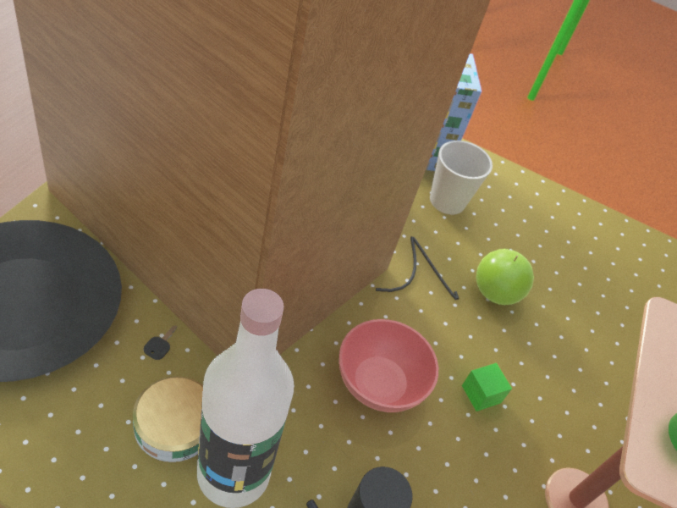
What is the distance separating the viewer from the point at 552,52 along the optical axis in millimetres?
2380

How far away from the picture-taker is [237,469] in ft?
2.067

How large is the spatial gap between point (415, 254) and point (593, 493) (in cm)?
37.8

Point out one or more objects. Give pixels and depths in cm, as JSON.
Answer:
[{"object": "key", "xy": [159, 345], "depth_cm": 80.1}]

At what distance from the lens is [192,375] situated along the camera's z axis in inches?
31.07

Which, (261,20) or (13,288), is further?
(13,288)

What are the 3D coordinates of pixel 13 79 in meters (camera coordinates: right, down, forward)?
(-0.559, -0.301, 1.200)

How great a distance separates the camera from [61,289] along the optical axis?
2.704 ft

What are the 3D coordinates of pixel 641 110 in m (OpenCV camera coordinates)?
(1.144, -0.541, 2.624)

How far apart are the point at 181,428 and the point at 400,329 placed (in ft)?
0.919

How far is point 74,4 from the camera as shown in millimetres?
632

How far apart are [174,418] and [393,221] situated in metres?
0.334

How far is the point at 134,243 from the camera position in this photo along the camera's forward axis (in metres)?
0.814

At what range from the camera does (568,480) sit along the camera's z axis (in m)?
0.783

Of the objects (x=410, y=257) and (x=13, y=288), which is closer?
(x=13, y=288)

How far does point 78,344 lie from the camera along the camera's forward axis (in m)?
0.771

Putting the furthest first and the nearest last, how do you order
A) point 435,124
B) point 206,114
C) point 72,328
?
point 72,328 → point 435,124 → point 206,114

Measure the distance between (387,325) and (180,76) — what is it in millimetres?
397
